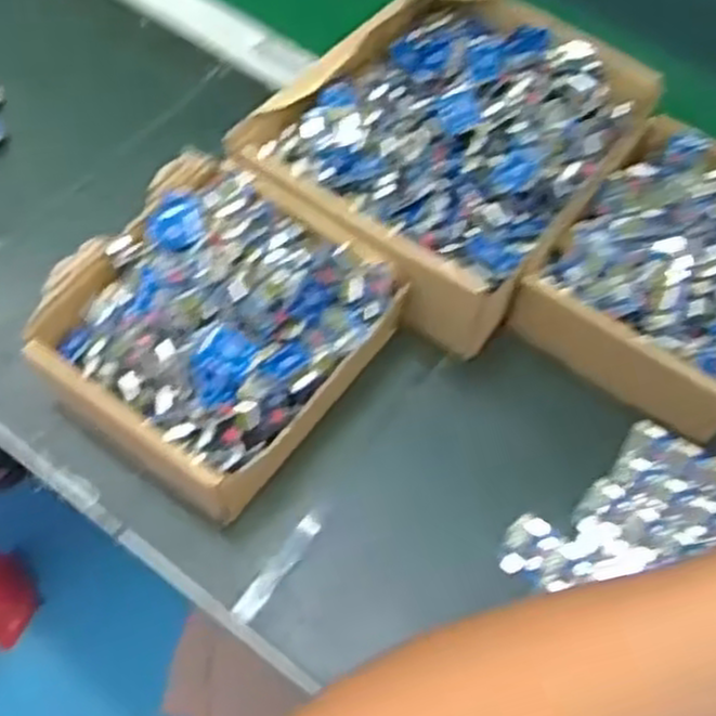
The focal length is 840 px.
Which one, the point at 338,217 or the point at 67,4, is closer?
the point at 338,217

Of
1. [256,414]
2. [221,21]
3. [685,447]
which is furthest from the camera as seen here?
[221,21]

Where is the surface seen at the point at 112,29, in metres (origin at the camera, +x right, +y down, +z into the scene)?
(-0.192, -0.257, 0.658)

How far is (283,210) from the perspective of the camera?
1.591 ft

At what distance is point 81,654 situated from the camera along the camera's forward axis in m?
1.230

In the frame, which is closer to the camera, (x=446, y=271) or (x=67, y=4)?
(x=446, y=271)

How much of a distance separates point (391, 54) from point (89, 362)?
0.287 metres

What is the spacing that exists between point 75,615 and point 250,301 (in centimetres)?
95.3

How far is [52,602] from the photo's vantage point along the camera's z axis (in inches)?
47.38

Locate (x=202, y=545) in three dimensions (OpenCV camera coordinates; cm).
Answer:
(-8.4, 10.1, 44.9)

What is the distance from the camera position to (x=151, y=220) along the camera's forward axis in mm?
477

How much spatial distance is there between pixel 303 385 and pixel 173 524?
0.109m

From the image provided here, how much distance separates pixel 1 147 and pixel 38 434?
0.731ft

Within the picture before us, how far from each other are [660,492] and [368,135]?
0.270 meters

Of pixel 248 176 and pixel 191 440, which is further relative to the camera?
pixel 248 176

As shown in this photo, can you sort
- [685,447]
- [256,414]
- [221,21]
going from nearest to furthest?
1. [256,414]
2. [685,447]
3. [221,21]

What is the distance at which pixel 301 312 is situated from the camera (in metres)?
0.448

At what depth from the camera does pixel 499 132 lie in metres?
0.520

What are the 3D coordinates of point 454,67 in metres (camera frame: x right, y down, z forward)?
(0.062, -0.186, 0.537)

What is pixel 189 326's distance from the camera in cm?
44.8

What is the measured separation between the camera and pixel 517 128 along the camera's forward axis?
51.9 centimetres

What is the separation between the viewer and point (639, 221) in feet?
1.591

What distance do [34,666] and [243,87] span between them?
37.09 inches
